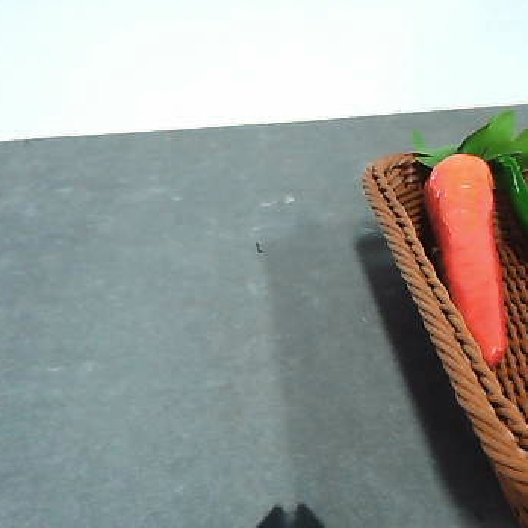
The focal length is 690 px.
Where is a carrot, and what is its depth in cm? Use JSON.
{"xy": [459, 188], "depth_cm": 38.2}
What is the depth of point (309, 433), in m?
0.315
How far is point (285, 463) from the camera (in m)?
0.300
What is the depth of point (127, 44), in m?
0.657
